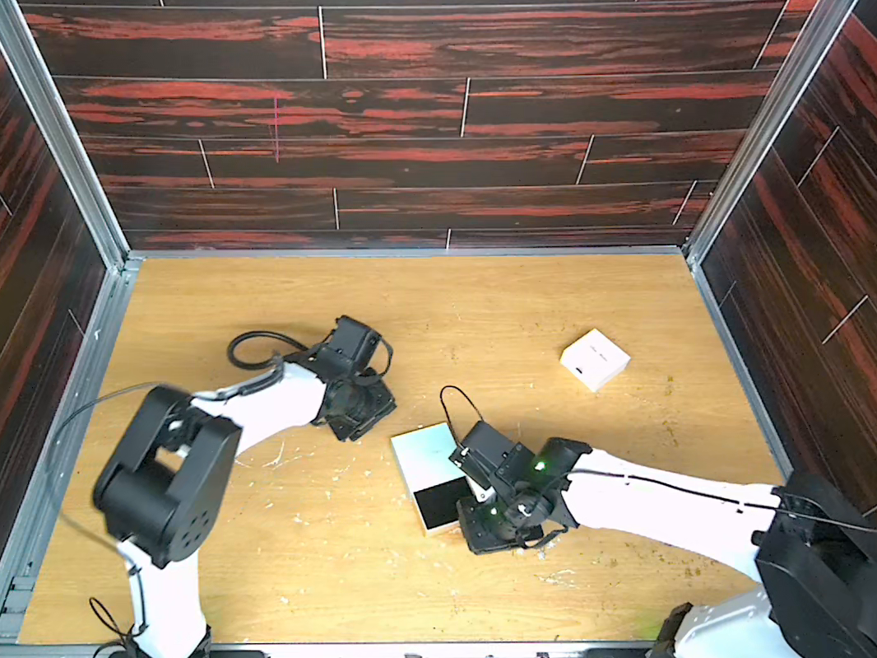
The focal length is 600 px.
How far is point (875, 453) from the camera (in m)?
0.81
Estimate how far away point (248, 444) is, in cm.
57.8
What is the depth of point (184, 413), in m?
0.55
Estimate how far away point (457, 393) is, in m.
0.80
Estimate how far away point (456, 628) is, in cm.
79.9
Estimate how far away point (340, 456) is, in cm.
95.0
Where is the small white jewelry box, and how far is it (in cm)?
(594, 361), 103.0 cm
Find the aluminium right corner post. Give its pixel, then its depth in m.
(795, 77), 0.931 m
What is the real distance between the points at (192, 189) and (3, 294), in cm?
37.2
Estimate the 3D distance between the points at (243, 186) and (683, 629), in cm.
93.7
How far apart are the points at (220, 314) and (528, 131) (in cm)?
64.3
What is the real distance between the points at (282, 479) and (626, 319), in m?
0.69
